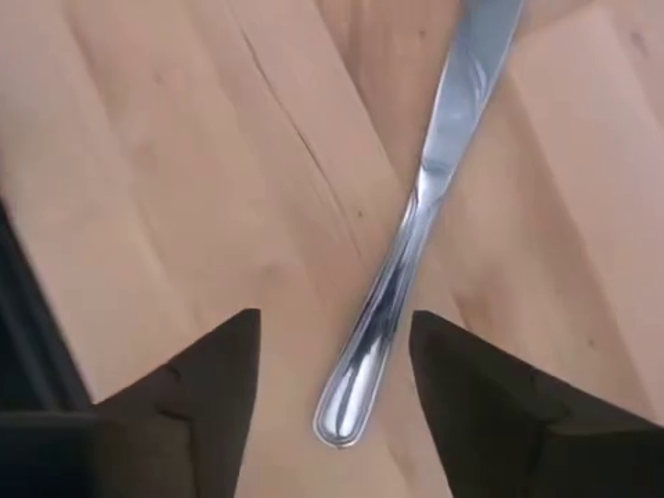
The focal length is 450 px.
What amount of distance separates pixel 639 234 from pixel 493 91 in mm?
75

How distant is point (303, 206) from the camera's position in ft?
0.576

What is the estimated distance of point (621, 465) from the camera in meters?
0.049

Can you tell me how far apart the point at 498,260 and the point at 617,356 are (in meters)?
0.056

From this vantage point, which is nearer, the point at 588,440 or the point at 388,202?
the point at 588,440

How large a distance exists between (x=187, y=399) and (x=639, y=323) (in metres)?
0.175

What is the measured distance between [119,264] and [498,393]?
0.157 m

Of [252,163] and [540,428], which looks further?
[252,163]

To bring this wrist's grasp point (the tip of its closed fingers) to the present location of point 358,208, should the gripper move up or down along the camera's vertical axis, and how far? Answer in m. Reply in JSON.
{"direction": "up", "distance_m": 0.035}

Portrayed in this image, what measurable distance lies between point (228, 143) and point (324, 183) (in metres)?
0.041

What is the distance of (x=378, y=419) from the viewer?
178 millimetres

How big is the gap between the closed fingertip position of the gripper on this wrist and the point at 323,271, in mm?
68

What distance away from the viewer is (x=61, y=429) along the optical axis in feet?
0.110

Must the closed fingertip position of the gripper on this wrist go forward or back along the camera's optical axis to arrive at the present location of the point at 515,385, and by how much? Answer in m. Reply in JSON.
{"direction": "back", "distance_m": 0.038}

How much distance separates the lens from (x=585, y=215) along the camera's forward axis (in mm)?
173

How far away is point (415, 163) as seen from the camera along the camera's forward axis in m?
0.174

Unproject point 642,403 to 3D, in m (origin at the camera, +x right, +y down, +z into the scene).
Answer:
(0.116, 0.058, 0.175)

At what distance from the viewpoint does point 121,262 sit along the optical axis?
17.9cm

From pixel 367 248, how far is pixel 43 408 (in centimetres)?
15.2

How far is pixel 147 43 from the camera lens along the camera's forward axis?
0.574 ft

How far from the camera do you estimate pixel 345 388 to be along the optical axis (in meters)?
0.177

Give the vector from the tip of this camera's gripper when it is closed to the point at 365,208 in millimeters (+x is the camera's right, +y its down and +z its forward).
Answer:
(10, -35, 65)

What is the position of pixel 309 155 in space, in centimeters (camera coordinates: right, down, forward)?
(-0.9, -3.6, 17.5)

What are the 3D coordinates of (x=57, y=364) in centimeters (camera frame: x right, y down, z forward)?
(-11.6, 4.9, 18.1)

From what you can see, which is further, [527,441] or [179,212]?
[179,212]
